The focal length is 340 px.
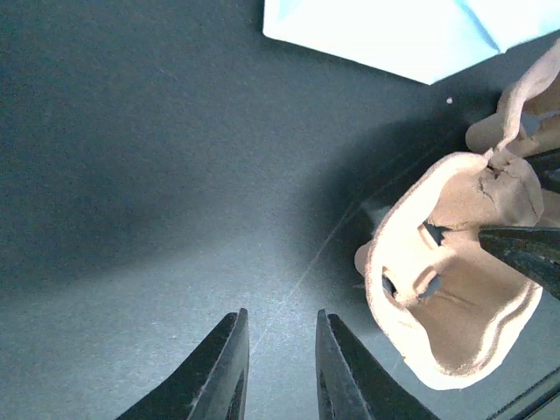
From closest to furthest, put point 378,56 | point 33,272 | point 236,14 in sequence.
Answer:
point 33,272 < point 236,14 < point 378,56

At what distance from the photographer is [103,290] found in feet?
0.477

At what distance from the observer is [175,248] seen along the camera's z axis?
0.156 metres

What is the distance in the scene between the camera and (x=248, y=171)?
16.7cm

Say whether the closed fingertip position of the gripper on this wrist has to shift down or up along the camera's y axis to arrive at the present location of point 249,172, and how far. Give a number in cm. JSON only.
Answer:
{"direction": "up", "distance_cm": 5.2}

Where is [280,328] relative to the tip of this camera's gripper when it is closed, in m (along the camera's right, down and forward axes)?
(-0.001, 0.027, 0.082)

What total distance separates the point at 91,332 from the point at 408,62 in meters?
0.206

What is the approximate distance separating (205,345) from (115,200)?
0.323 ft

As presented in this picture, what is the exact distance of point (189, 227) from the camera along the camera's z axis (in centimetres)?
15.8

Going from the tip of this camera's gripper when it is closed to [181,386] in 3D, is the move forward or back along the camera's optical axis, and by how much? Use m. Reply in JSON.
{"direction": "back", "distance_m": 0.040}

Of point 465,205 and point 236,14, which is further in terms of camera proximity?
point 465,205

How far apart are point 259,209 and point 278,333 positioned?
6.5 centimetres

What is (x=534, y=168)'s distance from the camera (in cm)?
20.2

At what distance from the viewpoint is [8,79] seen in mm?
129

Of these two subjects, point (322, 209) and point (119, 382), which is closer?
point (119, 382)

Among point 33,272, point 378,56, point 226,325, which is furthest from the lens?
point 378,56

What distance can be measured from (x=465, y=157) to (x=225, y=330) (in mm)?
142

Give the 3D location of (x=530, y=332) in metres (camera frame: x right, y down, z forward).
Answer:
(0.190, 0.091, 0.258)

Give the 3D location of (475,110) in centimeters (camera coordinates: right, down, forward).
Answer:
(12.9, -6.7, 22.5)

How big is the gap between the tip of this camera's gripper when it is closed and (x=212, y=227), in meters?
0.079

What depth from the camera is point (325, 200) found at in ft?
0.605

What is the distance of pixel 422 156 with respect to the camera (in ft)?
0.685

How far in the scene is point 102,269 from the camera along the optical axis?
145mm

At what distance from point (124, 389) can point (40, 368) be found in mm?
35

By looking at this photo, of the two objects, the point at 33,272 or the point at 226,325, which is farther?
the point at 33,272

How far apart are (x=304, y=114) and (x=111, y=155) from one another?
9.4 cm

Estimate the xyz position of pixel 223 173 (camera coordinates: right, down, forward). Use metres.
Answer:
(-0.027, -0.018, 0.163)
